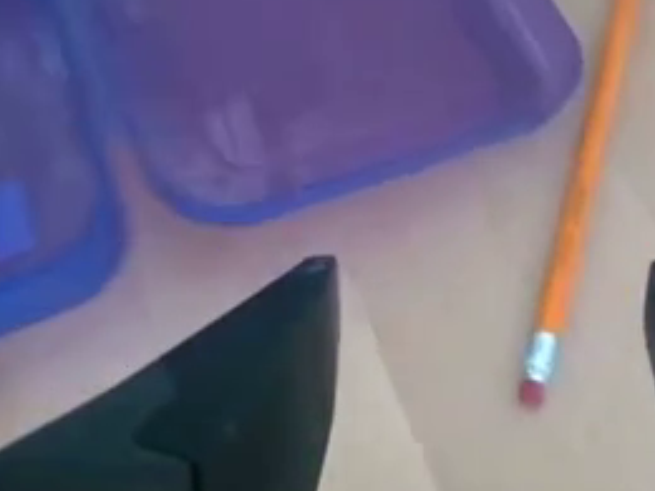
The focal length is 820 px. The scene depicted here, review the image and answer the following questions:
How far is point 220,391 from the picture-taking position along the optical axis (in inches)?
2.83

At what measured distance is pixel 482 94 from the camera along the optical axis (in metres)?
0.257

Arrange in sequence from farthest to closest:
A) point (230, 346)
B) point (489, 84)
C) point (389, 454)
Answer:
point (489, 84) → point (389, 454) → point (230, 346)

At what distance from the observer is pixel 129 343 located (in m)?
0.237

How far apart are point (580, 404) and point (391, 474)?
5.5 cm

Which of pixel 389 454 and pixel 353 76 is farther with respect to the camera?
pixel 353 76

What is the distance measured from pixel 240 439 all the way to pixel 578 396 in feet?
0.569

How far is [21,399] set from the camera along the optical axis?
0.232m

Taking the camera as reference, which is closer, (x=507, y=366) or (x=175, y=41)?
(x=507, y=366)

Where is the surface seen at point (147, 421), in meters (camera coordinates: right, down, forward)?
(-0.014, 0.013, 0.067)

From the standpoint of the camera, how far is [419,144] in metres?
0.252

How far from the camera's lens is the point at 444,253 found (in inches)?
9.52

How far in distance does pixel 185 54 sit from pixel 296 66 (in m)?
0.037

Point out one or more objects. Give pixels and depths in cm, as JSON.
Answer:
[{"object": "orange pencil", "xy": [588, 172], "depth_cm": 24.5}]

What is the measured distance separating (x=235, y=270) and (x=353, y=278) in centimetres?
3.4

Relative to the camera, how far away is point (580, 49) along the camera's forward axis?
266 mm

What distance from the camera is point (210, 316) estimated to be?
239 millimetres

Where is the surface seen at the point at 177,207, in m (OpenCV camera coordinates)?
(-0.040, -0.011, 0.231)
